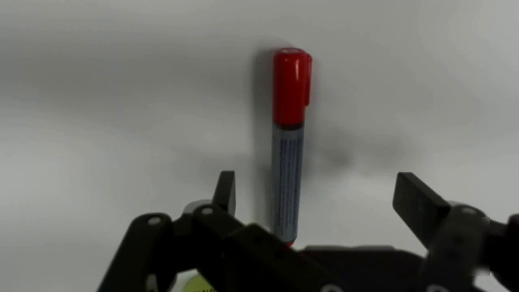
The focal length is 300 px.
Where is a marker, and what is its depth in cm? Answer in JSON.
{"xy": [288, 157], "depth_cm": 16.9}
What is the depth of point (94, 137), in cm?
18.7
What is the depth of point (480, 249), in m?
0.088
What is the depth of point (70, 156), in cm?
19.6
